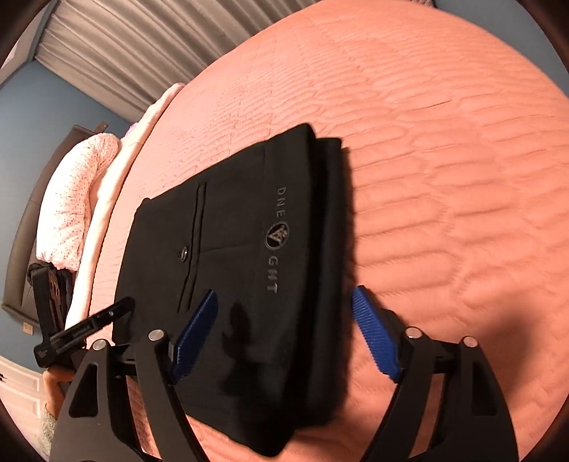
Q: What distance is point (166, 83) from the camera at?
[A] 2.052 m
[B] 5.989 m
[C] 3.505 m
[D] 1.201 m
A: D
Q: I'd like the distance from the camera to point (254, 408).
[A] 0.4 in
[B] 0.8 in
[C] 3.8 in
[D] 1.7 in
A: C
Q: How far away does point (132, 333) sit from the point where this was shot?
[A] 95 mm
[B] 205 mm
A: B
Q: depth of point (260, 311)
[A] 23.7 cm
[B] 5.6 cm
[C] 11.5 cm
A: C
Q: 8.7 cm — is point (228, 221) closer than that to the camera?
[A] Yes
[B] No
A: B
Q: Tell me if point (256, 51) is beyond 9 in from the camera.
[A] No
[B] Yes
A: B
